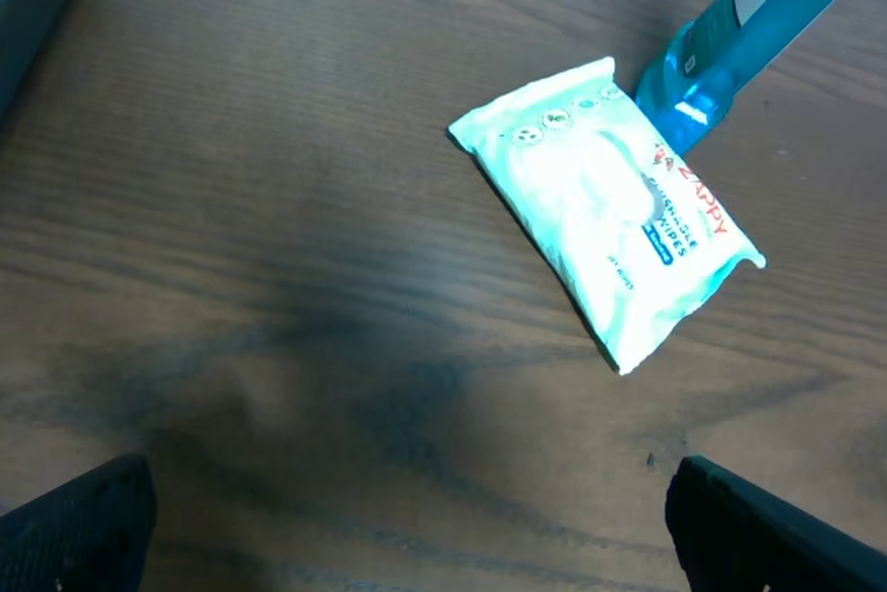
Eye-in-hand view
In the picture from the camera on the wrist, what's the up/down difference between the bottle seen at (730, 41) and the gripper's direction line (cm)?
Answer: 7.1 up
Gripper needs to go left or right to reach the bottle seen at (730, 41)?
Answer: right
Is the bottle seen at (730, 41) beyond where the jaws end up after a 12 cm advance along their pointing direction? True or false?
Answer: True
